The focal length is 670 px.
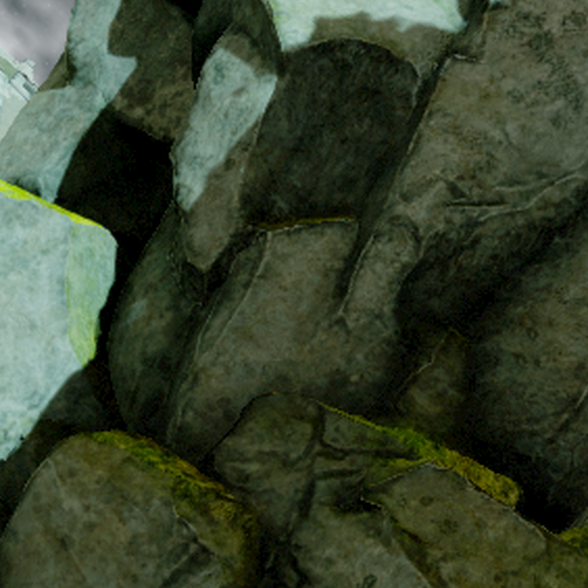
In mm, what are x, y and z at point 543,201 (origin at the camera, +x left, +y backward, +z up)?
(-2006, -6341, 690)

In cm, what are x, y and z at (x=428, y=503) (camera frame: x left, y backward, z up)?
(-88, -446, -139)

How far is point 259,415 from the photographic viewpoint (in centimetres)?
552

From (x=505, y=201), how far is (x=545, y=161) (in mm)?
466

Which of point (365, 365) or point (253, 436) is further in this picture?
point (365, 365)

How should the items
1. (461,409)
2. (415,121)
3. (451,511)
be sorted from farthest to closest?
(415,121) → (461,409) → (451,511)

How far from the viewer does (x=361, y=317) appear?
5.90 m

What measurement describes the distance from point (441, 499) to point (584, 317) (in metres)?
2.25

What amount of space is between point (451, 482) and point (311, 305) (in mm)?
2029

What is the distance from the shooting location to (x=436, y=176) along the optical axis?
6134 mm

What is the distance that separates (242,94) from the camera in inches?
261

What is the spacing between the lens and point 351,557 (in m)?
4.38

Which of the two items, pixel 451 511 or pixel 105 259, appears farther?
pixel 105 259

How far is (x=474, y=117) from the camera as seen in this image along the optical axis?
6351 millimetres

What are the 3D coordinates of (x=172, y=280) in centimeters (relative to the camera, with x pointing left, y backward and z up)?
(118, -646, 12)

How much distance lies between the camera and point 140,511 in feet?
15.4

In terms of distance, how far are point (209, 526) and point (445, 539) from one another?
64.5 inches

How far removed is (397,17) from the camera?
22.7 ft

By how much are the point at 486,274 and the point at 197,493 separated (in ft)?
10.4

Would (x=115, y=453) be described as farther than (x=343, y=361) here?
No

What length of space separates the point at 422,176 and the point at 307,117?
4.19 ft

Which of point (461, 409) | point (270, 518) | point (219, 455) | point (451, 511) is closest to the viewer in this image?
point (451, 511)

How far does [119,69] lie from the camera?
9064 millimetres
